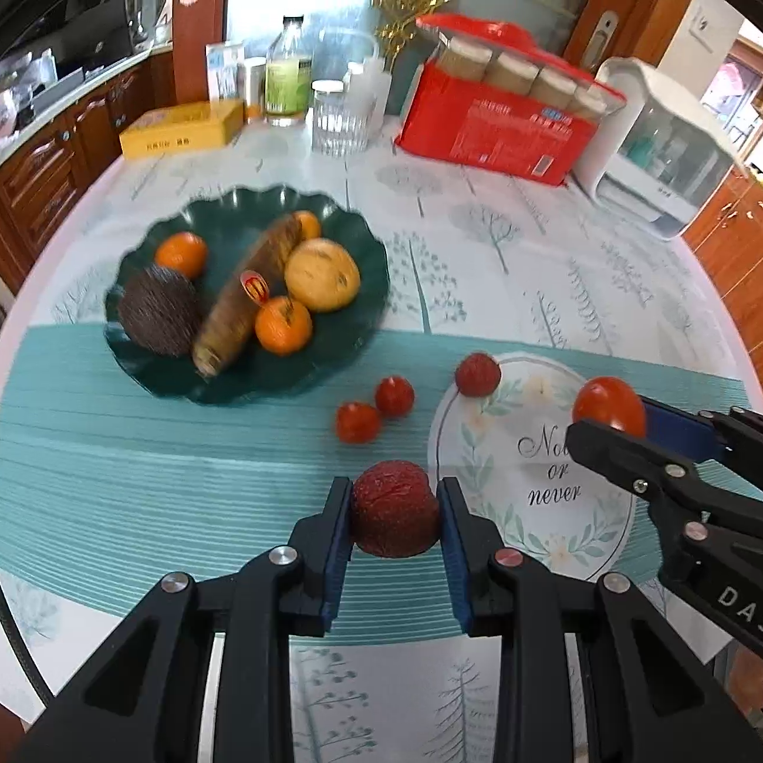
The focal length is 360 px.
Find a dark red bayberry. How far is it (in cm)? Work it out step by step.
Location: (395, 508)
Opposite edges: (351, 509), (439, 509)
Size in pixels = 439 - 351 = 88 px
True size ≈ 2.7 cm
Distance = focal length * true size / size in pixels = 360 * 2.7 / 88 = 11.0 cm
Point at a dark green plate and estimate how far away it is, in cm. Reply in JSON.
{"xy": [345, 347], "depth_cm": 24.5}
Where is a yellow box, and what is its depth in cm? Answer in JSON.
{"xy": [181, 130], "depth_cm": 33.6}
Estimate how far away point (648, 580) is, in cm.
23.0
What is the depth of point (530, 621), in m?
0.057
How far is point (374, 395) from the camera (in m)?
0.258
